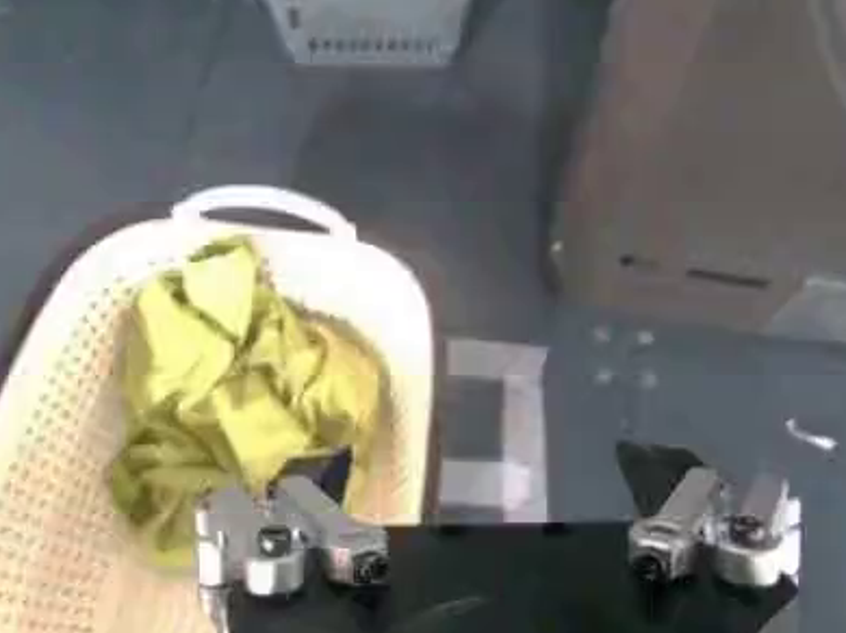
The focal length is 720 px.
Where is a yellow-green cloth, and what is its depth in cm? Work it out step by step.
Pixel: (254, 389)
Opposite edges: (127, 433), (364, 341)
Span in the image = sqrt((364 - 127)^2 + (433 - 341)^2) = 254 px
Actual span ≈ 20.2 cm
Distance = focal length * actual span / span in the image = 720 * 20.2 / 254 = 57.3 cm
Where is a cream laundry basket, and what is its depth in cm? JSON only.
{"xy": [42, 608], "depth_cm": 48.1}
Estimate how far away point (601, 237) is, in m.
0.633
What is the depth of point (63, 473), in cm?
50.3
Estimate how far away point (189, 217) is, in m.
0.507
